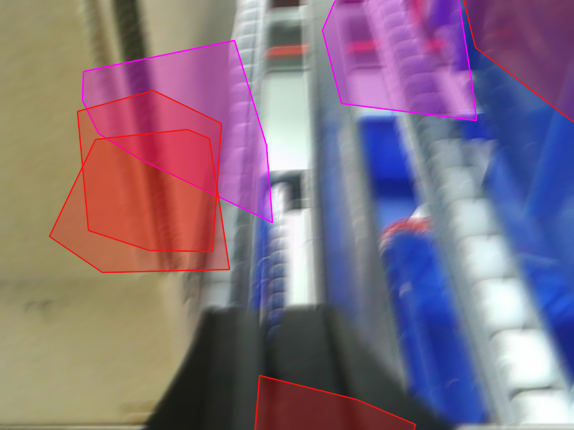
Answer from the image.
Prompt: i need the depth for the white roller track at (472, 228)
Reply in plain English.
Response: 0.363 metres from the camera.

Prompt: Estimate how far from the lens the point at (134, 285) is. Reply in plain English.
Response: It's roughly 0.195 metres from the lens.

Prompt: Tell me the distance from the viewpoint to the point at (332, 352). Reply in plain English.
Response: Looks like 0.093 metres.

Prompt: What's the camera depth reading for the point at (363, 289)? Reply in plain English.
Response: The point at (363, 289) sits about 0.317 metres away.

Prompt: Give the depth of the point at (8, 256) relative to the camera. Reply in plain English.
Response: Depth: 0.172 metres.

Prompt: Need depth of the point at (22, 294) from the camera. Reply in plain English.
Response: 0.194 metres from the camera.

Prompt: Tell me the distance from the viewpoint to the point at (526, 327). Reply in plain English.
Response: Approximately 0.305 metres.

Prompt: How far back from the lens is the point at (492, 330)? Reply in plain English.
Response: Its depth is about 0.305 metres.

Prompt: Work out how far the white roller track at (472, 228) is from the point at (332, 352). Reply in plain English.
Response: Roughly 0.293 metres in a straight line.

